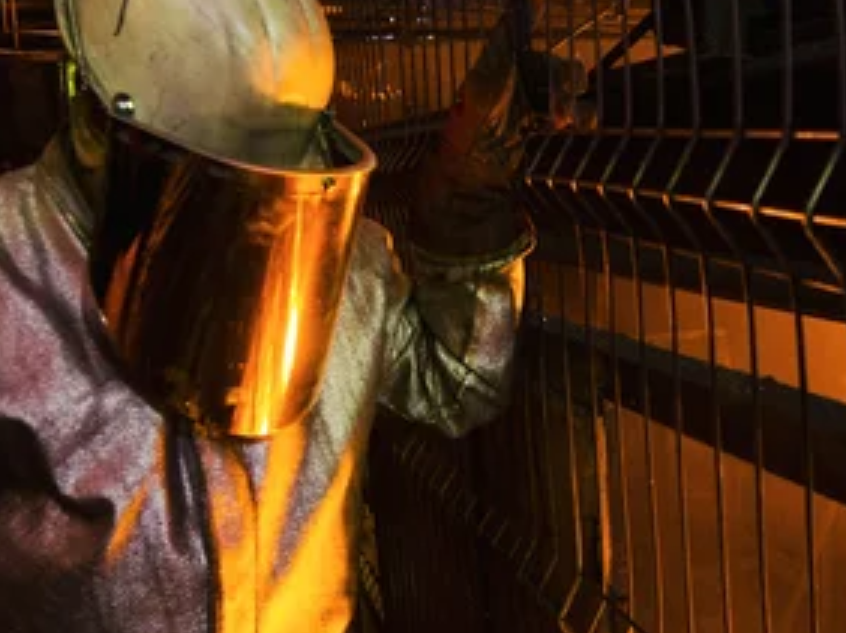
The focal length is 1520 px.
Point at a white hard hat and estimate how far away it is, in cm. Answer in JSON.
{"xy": [202, 34], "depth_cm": 126.4}
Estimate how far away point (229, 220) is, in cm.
120.4
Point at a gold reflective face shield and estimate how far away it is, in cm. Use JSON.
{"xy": [226, 274], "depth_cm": 123.2}
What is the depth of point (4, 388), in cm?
134.1
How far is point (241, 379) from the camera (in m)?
1.294
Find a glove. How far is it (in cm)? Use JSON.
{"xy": [493, 145], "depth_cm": 137.3}
